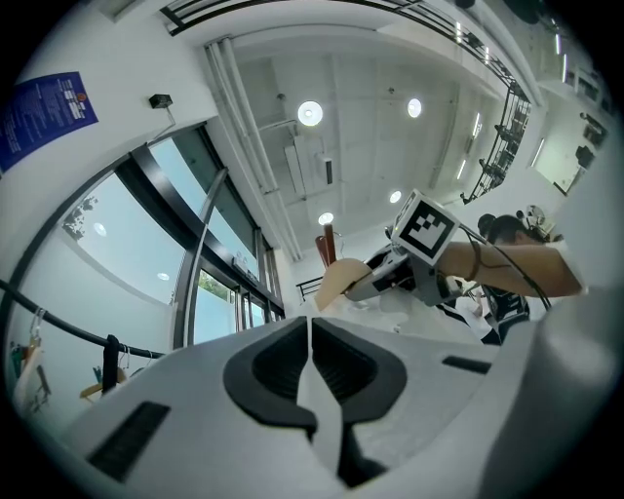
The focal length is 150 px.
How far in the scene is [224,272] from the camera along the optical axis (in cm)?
156.0

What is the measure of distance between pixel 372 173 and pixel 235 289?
514.9 cm

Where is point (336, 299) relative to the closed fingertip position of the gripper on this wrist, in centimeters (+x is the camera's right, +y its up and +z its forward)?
(3.0, -2.9, 10.4)

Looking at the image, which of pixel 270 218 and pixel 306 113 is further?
pixel 270 218

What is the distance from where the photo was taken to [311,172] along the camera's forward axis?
386.3cm

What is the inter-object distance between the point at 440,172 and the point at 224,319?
7.869 m

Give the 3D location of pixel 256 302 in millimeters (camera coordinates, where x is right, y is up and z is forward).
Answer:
(-889, -928, 2227)

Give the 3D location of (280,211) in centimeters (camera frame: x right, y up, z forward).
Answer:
(-86.5, 93.3, 396.5)

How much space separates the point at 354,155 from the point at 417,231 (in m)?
4.795

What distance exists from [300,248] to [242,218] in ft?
10.199

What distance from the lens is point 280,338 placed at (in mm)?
75

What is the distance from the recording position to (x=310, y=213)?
5212 mm

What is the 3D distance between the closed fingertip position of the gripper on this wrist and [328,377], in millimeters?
47

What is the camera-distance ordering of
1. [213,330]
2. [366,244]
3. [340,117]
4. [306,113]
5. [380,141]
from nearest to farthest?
1. [213,330]
2. [306,113]
3. [340,117]
4. [380,141]
5. [366,244]

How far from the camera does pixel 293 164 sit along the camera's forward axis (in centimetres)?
354.0

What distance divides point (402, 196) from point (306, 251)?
470.0 centimetres

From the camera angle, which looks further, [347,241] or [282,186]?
[347,241]

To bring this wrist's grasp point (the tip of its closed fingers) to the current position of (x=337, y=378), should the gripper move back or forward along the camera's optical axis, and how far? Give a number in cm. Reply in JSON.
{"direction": "back", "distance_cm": 3.8}

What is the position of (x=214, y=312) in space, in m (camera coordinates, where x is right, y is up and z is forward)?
(-0.933, -0.646, 1.205)

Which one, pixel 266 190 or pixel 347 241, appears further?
pixel 347 241

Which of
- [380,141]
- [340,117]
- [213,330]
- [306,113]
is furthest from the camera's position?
[380,141]

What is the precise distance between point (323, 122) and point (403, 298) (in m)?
4.276

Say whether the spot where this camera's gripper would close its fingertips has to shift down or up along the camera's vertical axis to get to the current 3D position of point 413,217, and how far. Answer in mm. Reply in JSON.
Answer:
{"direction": "up", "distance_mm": 84}

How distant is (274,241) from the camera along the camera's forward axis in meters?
4.450

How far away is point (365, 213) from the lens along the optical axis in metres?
5.940

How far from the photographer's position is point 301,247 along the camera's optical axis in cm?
600.2

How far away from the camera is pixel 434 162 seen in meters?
4.413
